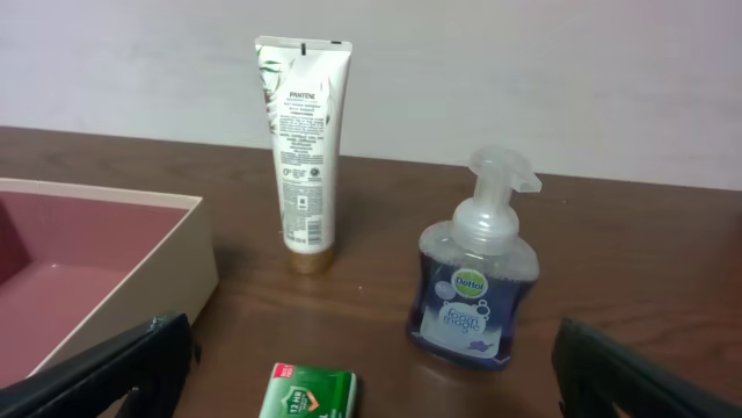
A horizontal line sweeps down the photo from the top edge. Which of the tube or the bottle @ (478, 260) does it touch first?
The tube
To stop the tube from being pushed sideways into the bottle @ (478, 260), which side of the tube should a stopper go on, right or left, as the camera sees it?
Right
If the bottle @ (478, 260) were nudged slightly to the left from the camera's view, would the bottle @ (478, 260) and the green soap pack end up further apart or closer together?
Closer together
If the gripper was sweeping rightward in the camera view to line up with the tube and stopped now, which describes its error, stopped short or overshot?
Overshot
